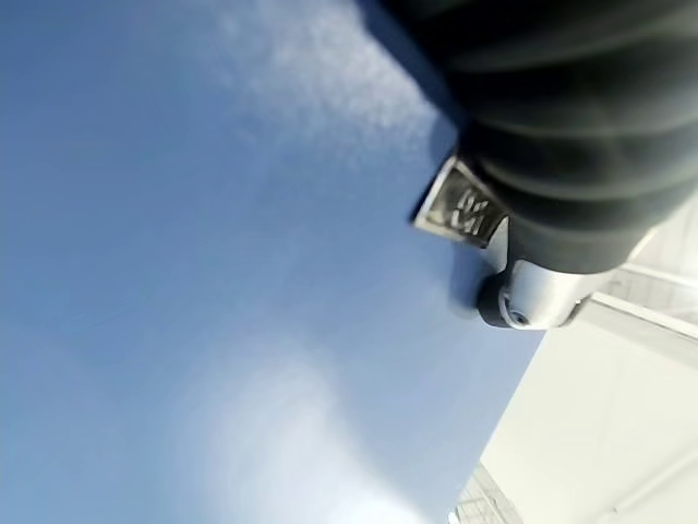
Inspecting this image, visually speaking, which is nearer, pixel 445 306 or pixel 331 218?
pixel 331 218

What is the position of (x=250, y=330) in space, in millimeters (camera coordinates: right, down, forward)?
(-23, 11, 74)

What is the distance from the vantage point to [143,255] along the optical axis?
61 millimetres

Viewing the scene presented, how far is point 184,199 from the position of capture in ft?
0.186

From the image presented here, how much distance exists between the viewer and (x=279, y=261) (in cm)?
6.8

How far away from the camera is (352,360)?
0.334 feet

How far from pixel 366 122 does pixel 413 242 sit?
3.0cm

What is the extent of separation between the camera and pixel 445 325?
0.114m

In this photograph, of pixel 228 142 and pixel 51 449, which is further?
pixel 51 449

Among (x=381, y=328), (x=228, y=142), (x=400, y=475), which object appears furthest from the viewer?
(x=400, y=475)

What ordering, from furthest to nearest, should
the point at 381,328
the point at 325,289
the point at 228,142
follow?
the point at 381,328
the point at 325,289
the point at 228,142

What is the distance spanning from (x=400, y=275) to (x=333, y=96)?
0.144 feet

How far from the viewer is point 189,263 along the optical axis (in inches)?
2.41

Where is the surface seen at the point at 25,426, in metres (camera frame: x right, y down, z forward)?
(-0.080, 0.035, 0.081)

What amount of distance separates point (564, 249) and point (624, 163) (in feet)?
0.064

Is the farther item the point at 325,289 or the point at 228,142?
the point at 325,289

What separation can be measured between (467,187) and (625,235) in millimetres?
33

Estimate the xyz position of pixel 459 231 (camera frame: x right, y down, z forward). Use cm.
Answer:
(2.6, -1.3, 8.6)

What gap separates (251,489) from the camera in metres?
0.125

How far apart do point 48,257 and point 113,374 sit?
0.029 meters

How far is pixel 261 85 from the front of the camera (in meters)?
0.061

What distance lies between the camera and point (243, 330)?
0.073 metres

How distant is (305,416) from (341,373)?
0.055 ft
